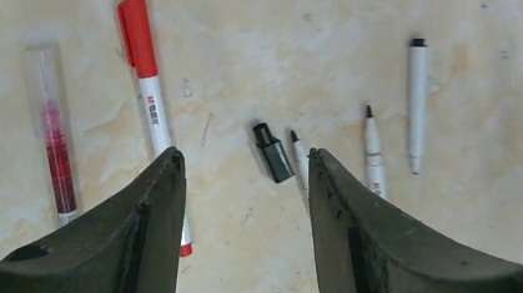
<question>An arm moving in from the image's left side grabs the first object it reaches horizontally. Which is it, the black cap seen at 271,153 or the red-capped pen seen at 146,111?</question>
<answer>the red-capped pen</answer>
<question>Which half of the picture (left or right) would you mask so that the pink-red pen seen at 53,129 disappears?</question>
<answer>left</answer>
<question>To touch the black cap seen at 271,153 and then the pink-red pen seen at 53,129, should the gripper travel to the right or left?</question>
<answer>left</answer>
